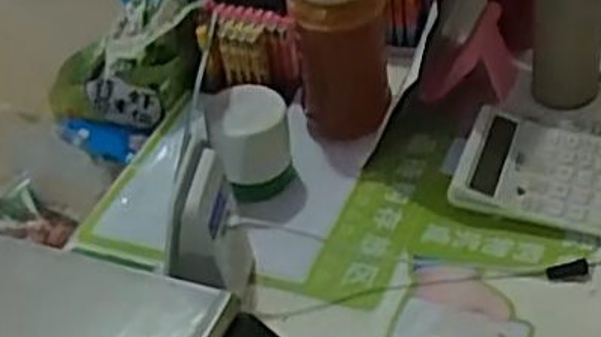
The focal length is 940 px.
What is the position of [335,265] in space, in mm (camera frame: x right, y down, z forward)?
(29, 82, 787)

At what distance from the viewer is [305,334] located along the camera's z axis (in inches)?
29.15

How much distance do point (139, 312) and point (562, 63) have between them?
2.511 ft

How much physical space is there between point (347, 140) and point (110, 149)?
0.251 meters

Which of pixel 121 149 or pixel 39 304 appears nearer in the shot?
pixel 39 304

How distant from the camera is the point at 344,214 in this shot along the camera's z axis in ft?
2.683

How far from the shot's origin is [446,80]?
0.924 metres

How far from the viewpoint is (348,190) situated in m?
0.874

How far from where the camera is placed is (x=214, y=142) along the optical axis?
82.9 centimetres

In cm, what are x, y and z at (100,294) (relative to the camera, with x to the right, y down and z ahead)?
(-13.6, 8.6, 64.7)

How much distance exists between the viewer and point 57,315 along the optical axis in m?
0.644

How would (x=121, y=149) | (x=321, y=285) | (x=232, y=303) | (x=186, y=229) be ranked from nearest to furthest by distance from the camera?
(x=232, y=303) → (x=186, y=229) → (x=321, y=285) → (x=121, y=149)

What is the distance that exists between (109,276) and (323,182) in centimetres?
25.9

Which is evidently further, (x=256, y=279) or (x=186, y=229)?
(x=256, y=279)

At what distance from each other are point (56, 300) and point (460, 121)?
46.7 centimetres

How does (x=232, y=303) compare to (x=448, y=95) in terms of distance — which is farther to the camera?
(x=448, y=95)

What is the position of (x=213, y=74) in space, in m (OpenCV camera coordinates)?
(-0.086, -0.093, 0.936)

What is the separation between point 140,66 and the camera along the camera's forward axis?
93.5cm

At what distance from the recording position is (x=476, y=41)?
0.891 metres

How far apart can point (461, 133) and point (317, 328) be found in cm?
31.0

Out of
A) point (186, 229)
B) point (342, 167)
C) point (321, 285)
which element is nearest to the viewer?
point (186, 229)

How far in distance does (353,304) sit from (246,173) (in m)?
0.163

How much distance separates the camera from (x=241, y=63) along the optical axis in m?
0.926
